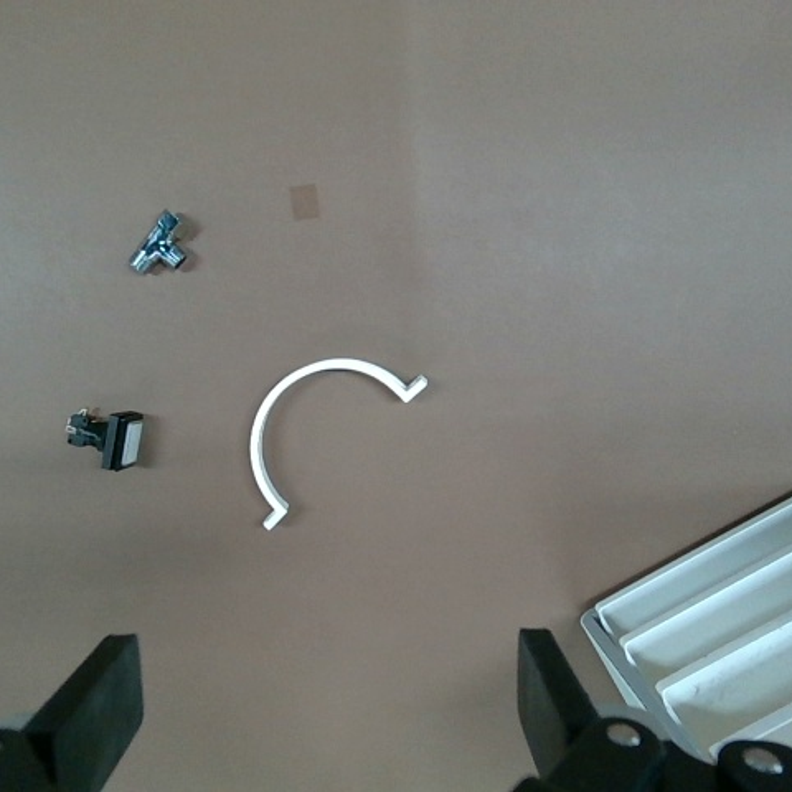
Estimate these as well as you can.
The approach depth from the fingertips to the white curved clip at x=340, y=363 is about 42.0 centimeters.
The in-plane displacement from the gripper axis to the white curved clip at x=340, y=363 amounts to 2.0 centimeters to the left and 6.1 centimeters up.
